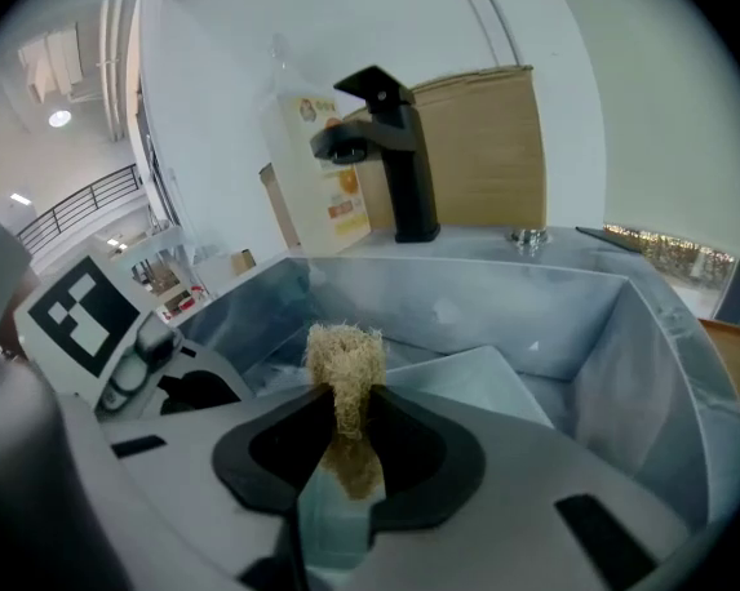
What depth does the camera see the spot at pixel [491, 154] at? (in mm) 194mm
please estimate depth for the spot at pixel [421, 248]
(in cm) 20.5cm
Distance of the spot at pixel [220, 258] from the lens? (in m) 0.838m
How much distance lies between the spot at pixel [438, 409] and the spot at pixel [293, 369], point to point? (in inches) 9.8in
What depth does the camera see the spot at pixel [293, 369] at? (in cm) 26.3cm
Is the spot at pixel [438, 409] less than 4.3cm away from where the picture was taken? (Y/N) N
